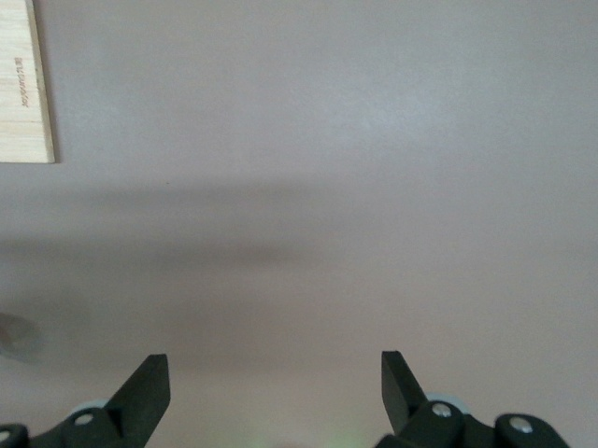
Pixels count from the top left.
In camera coordinates, point column 154, row 245 has a depth of 61 cm.
Looking through the camera, point column 257, row 107 is about 55 cm away.
From the viewpoint of this photo, point column 481, row 347 is 61 cm away.
Between point column 522, row 398 and point column 370, row 63, the more distant from the lens is point column 522, row 398.
